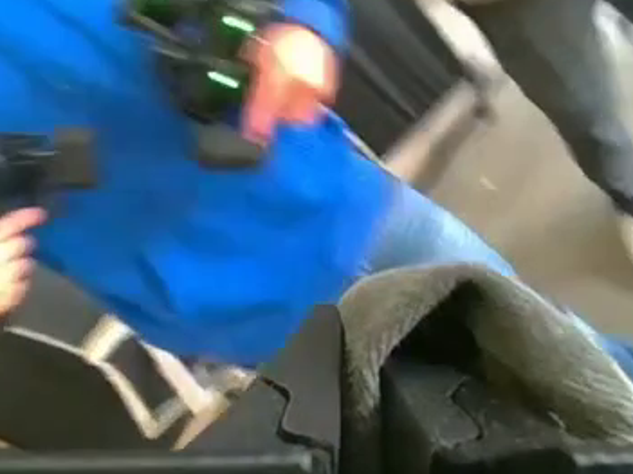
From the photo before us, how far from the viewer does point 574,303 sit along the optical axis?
5.366 ft

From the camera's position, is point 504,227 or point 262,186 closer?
point 262,186

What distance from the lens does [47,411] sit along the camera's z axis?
1.978 meters

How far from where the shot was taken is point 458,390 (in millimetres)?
71

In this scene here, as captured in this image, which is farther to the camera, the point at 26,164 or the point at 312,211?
the point at 312,211

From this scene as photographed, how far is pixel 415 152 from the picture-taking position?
2.534 meters

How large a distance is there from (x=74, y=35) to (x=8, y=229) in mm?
235

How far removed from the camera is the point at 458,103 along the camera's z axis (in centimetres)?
251.9

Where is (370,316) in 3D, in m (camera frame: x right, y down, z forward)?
(0.008, 0.012, 0.093)

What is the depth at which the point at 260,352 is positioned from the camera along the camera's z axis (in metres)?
0.815

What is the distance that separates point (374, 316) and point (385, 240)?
2.324 feet

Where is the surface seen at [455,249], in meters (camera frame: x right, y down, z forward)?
(0.199, 0.018, 0.849)

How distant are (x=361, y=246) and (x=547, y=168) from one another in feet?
4.738

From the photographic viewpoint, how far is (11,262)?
0.515 m

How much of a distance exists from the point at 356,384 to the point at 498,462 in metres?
0.034

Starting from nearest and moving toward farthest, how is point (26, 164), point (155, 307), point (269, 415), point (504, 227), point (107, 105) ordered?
point (269, 415) → point (26, 164) → point (107, 105) → point (155, 307) → point (504, 227)

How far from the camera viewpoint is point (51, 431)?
200.3 cm

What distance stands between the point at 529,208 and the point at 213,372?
1.144m

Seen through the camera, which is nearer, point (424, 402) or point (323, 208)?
point (424, 402)

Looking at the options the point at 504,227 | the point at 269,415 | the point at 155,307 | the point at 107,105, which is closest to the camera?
the point at 269,415

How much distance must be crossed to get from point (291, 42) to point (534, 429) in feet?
1.903

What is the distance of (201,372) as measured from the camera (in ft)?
5.438

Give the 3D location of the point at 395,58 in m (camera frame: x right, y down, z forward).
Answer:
(0.325, -0.736, 2.406)
